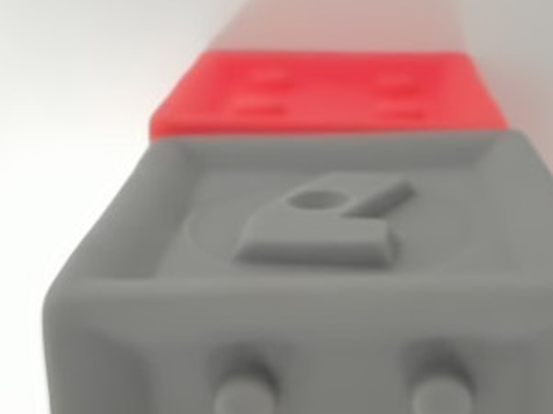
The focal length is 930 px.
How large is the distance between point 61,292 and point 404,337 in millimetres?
33

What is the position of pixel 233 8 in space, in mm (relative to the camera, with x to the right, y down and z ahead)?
(-8, -40, 187)

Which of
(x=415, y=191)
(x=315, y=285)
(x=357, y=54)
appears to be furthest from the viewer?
(x=357, y=54)

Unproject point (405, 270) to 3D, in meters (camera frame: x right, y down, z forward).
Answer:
(0.013, 0.006, 0.094)

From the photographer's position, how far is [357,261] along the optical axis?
0.10 m

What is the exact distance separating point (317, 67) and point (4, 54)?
0.212 ft

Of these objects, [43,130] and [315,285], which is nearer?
[315,285]

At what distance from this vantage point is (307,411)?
0.10 m

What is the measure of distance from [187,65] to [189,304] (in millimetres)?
108

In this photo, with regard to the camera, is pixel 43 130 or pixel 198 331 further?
pixel 43 130

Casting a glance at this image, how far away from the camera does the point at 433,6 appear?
0.602 feet

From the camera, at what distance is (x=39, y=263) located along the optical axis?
0.21 metres

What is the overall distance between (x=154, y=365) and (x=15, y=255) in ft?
0.41

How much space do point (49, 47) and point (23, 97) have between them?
0.040 ft

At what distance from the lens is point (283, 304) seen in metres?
0.09

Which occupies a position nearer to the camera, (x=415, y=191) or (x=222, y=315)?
(x=222, y=315)

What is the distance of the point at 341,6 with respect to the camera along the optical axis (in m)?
0.18

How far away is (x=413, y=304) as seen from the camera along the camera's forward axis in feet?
0.30

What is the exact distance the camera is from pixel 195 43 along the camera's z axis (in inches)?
7.50

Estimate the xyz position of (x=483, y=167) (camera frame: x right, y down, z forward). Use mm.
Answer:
(28, -5, 125)

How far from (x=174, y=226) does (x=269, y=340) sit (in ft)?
0.07

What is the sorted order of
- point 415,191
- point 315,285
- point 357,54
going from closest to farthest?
point 315,285 < point 415,191 < point 357,54

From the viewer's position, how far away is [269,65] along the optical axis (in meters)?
0.18
